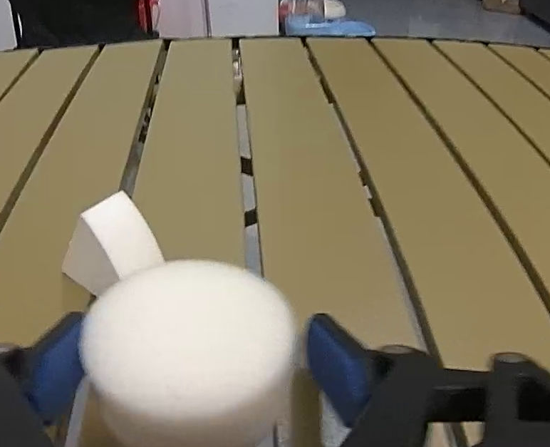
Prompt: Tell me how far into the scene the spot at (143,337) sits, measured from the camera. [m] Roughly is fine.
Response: I'd estimate 0.11 m.

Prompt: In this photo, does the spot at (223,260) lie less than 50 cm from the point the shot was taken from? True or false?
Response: true

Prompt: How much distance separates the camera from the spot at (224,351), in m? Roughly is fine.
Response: Approximately 0.11 m.

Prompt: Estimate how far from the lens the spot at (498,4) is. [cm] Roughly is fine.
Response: It's roughly 255 cm from the lens.

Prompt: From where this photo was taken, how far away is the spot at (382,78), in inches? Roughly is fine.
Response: The camera is 14 in from the spot at (382,78).

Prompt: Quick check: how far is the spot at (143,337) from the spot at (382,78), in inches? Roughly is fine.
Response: It's about 12 in.

